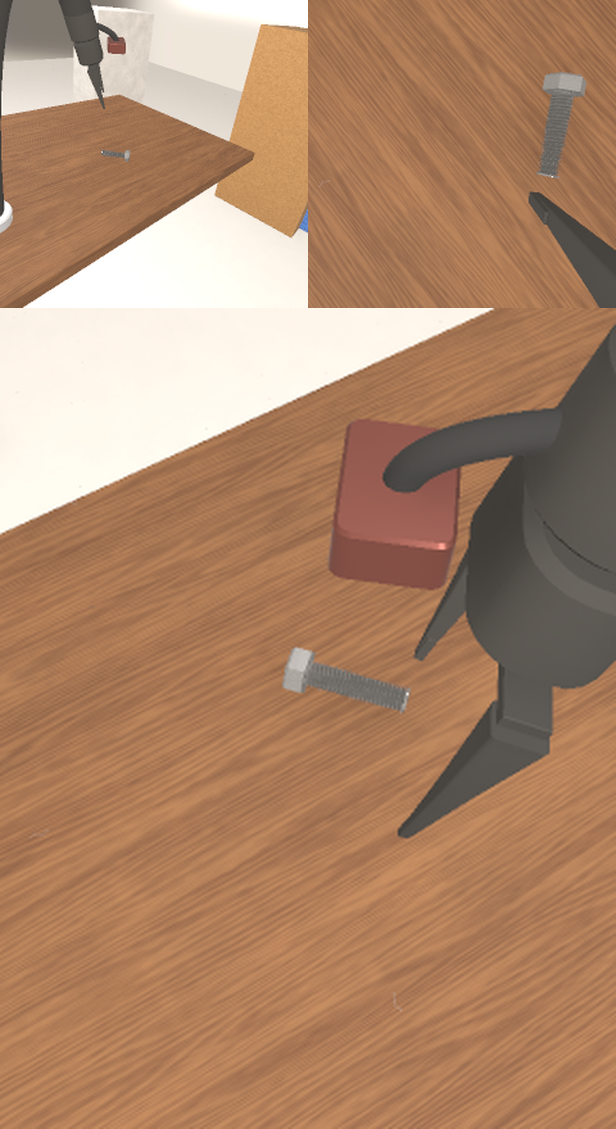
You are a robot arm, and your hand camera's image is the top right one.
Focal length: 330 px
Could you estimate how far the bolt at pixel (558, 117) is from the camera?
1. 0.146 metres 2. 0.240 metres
2.
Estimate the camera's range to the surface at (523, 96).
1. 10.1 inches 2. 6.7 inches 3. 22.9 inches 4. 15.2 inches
1.
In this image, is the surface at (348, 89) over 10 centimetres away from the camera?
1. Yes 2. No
1.
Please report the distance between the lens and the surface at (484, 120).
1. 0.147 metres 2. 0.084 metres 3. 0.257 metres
3.
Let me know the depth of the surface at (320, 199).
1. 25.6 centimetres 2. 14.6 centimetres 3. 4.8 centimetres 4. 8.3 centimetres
1.
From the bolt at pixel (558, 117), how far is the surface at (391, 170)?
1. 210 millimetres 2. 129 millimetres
2.
